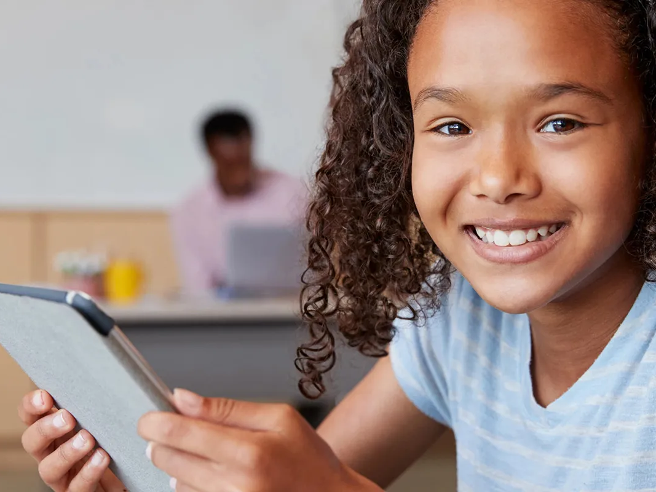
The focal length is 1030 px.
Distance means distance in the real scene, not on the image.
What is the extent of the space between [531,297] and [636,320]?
0.11 meters

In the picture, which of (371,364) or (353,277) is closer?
(353,277)

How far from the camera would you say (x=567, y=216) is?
833mm

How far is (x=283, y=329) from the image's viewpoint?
3230 millimetres

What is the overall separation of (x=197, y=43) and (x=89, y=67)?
52 cm

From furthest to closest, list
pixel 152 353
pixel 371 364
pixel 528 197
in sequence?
pixel 152 353, pixel 371 364, pixel 528 197

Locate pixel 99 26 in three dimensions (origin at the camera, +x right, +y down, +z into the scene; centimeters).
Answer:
(-107, -103, 480)

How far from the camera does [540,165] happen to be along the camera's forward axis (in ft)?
2.71

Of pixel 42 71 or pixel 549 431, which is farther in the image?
pixel 42 71

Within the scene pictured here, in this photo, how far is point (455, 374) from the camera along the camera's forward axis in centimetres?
108

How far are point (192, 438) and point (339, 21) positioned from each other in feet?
15.1

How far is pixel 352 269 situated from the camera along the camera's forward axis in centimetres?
110

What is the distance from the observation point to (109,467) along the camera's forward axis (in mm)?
880

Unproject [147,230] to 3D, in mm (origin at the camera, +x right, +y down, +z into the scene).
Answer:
(-863, -75, 4914)

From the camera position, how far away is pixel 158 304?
3.33 meters

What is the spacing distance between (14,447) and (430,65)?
4.36m

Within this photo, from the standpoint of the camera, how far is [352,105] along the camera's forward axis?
107 centimetres

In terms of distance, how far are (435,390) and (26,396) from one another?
0.44 m

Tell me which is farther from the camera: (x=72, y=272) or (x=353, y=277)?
(x=72, y=272)

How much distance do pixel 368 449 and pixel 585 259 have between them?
1.26 ft

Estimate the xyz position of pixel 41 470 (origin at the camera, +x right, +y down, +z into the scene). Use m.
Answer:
(-0.25, 0.19, 0.89)

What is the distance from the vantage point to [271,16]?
4990 mm

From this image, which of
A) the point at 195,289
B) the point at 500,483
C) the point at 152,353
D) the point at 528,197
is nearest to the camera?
the point at 528,197
